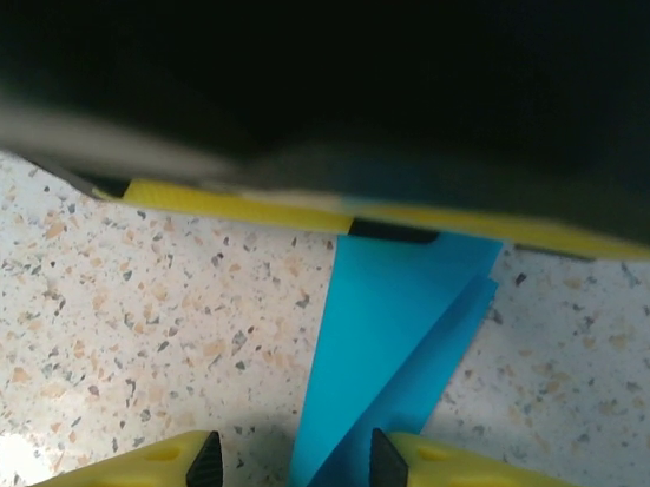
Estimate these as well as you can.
Prompt: tell me up or down in the wrist image to point at the creased teal paper sheet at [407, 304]
Response: up

Prompt: For alignment with the creased teal paper sheet, what lateral step should the arm take (mm)?
Response: right 23 millimetres

Prompt: Give the along-axis distance from the fingertip plane to the creased teal paper sheet. [mm]
Response: 16 millimetres

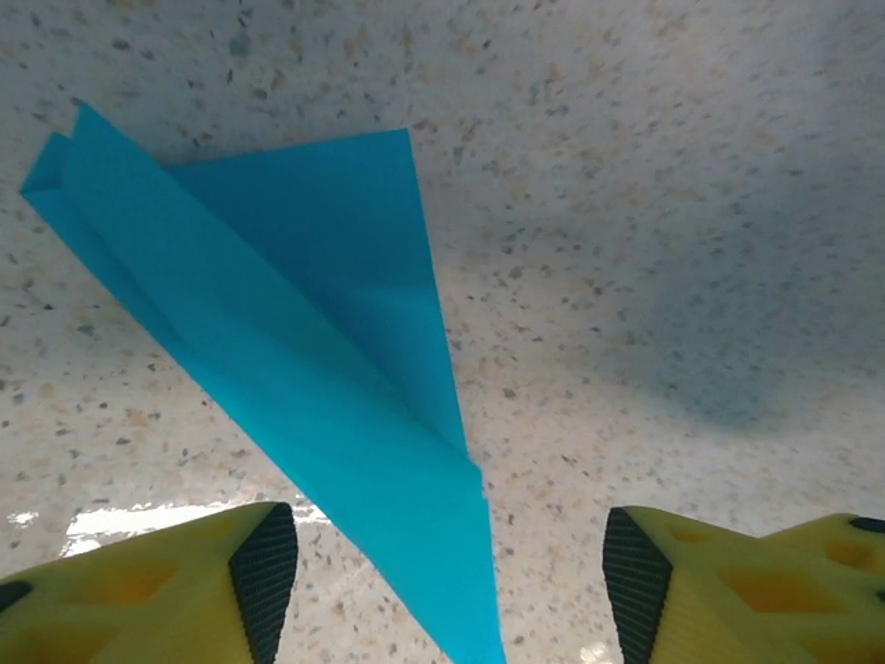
Prompt: tell me up or down in the wrist image to point at the creased teal paper sheet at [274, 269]
Response: up

Prompt: For alignment with the creased teal paper sheet, what lateral step should the arm take (mm)?
Response: left 41 millimetres

Prompt: Give the along-axis distance from the fingertip plane to the creased teal paper sheet. [mm]
Response: 49 millimetres

